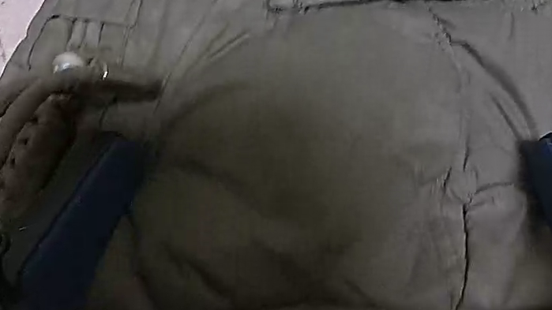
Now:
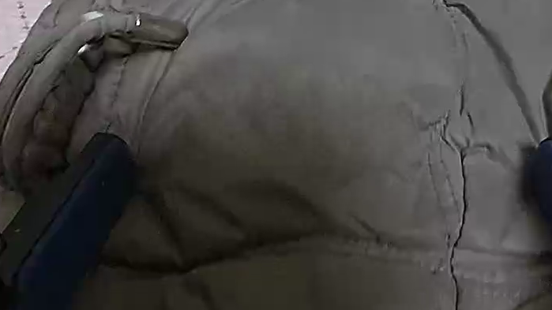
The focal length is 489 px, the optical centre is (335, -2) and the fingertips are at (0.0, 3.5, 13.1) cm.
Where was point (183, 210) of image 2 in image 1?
[169, 272]
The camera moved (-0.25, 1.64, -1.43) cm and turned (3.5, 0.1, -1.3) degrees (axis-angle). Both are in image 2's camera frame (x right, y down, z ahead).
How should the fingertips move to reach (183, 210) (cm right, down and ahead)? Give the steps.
In image 1: (169, 272)
Lens distortion: too large to triangulate
Depth ≈ 9.7 cm
Right of the camera ≈ -3.3 cm
Down from the camera ≈ 4.7 cm
Offset = (right, down, depth) - fingertips = (-3.3, 4.7, 9.7) - (0.0, 3.5, 13.1) = (-3.3, 1.2, -3.4) cm
Between the fingers? maybe
